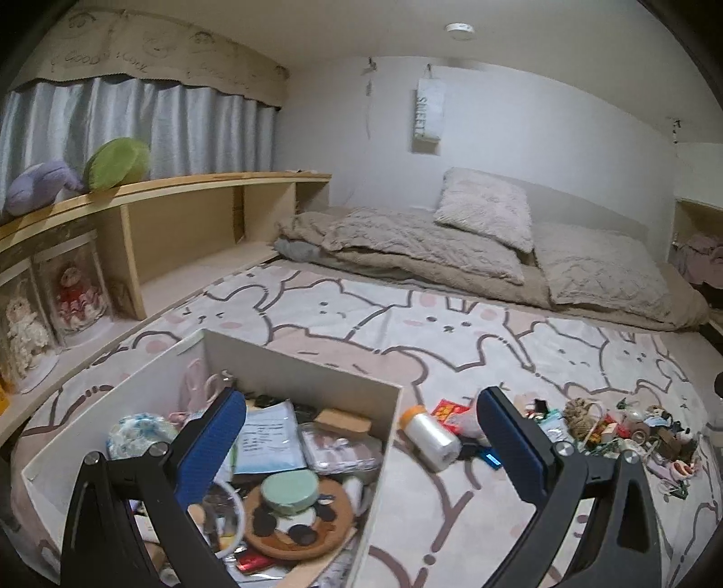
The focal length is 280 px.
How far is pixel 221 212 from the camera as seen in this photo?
3.053 feet

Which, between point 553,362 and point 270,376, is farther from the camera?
point 553,362

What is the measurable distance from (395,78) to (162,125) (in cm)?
98.4

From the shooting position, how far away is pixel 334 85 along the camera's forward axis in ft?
3.31

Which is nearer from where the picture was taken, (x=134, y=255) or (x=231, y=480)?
(x=231, y=480)

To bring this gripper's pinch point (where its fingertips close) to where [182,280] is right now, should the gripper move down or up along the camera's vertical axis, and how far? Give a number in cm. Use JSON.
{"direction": "up", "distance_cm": 12.1}

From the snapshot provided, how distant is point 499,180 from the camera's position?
934 millimetres

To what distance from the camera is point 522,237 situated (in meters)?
0.85

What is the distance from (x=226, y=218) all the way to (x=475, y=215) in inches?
36.85

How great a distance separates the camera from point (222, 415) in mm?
87

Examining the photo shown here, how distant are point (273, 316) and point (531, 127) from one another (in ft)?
4.19

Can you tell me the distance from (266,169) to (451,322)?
1141 mm

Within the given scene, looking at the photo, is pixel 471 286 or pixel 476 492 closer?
pixel 476 492

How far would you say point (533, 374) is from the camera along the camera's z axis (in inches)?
17.95

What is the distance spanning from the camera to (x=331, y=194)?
4.152 feet

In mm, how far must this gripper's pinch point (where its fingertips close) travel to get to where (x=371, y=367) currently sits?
365

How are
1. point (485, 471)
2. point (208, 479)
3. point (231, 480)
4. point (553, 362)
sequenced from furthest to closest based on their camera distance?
point (553, 362)
point (485, 471)
point (231, 480)
point (208, 479)

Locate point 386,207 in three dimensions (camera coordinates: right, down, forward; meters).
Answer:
(0.128, -0.479, 1.220)

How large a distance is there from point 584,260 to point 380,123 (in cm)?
101.6

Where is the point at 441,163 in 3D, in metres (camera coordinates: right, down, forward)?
(0.363, -0.646, 1.061)

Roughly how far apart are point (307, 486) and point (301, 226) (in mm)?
880

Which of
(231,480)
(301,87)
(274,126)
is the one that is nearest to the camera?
(231,480)

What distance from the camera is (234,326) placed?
53.9 centimetres

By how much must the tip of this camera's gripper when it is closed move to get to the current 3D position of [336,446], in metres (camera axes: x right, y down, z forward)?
(-0.021, 0.096, 0.115)

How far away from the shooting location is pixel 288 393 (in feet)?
1.03

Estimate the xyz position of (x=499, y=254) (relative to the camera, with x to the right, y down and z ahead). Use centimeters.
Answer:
(46.5, -18.7, 82.8)

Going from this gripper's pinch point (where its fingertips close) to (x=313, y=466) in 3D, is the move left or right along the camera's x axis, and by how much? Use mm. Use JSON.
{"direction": "left", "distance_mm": 40}
